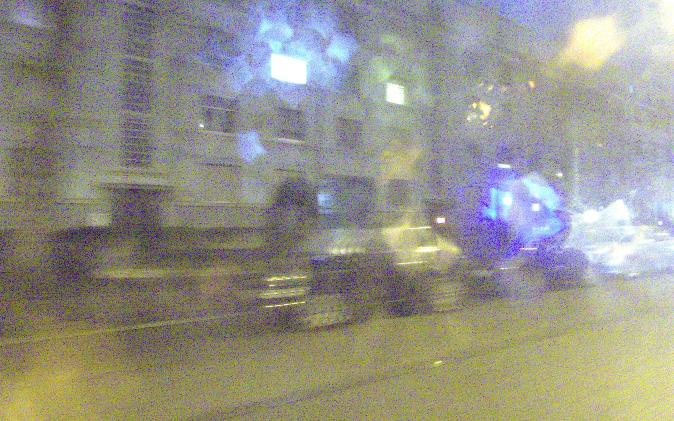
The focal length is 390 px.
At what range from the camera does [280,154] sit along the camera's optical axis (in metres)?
19.5

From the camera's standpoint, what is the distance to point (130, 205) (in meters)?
16.3

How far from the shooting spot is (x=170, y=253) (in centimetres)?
1034

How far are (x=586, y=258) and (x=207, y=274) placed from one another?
932cm

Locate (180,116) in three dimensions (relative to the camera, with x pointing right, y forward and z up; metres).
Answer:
(-6.85, 16.95, 3.94)

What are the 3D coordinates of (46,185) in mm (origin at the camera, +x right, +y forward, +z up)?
(-5892, 7799, 481)

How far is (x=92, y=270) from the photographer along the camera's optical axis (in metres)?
8.87

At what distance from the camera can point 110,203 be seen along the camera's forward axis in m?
15.6

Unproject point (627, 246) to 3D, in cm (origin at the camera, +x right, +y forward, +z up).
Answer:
(782, 1079, -95)

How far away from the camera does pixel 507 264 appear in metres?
8.05

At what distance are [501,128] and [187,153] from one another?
22.4m

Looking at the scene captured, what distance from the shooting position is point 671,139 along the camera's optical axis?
916 inches

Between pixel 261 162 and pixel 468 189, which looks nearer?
pixel 261 162

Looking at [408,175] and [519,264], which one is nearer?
[519,264]

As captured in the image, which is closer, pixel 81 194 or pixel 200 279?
pixel 200 279

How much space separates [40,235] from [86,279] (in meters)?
1.25

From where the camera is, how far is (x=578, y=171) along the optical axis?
35.6m

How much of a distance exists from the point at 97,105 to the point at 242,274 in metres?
10.4

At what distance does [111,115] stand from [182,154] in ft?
9.93

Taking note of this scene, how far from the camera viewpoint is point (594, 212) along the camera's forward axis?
36.2 metres

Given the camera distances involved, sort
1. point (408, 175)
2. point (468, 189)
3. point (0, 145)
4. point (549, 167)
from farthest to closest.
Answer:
point (549, 167) → point (468, 189) → point (408, 175) → point (0, 145)

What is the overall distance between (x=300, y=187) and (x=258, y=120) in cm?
688

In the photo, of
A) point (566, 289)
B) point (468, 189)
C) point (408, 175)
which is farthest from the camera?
point (468, 189)
